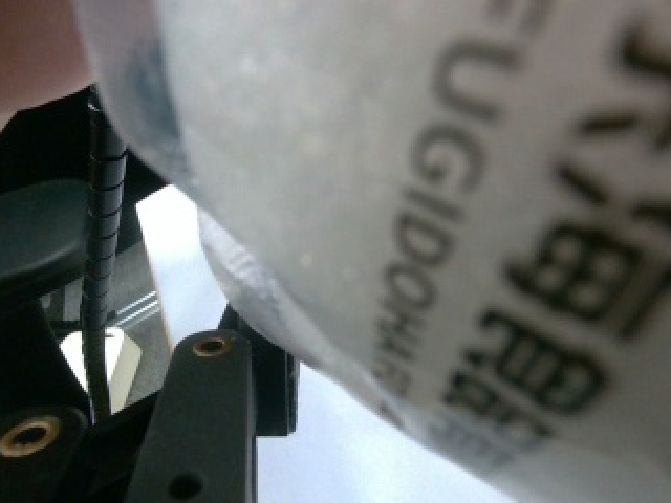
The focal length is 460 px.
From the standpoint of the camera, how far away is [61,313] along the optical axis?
1.322 metres

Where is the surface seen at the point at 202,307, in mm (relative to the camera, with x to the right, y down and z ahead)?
(-85, 35, 288)

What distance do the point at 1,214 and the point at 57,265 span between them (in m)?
0.065

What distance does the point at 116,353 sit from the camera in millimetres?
1069

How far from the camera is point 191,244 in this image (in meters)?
0.329

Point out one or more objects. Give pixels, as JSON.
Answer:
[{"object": "pouch", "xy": [529, 210]}]

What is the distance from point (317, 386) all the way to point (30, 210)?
18.7cm

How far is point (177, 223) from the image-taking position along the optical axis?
1.147 feet

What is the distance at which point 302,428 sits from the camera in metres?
0.220

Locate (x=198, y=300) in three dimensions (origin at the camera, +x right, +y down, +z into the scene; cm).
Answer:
(-8.9, 3.2, 29.2)

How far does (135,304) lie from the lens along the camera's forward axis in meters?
1.247

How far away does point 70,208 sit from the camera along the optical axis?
0.246 metres

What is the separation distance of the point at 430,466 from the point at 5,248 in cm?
23.2

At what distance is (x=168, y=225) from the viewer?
35.1cm
